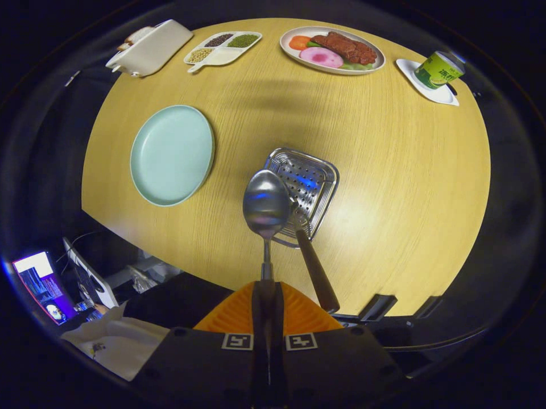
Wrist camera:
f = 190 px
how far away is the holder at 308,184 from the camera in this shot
The camera is 263 millimeters from the holder at 308,184.
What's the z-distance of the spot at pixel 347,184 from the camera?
The depth is 258 millimeters.
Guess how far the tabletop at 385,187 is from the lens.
Depth: 248 millimeters.
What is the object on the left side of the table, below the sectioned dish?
It is a pale blue-green plate.
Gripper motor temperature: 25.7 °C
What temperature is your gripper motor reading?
My gripper motor is reading 25.7 °C.
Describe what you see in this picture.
A gripper with orange fingers holds a metal spoon over a light wooden table set with a metal tray with holes, a pale plate, a dish of food, a sectioned dish, a white container and a green cup-like item.
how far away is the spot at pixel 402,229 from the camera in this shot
The spot at pixel 402,229 sits about 252 millimeters away.
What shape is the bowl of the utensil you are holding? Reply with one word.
Oval
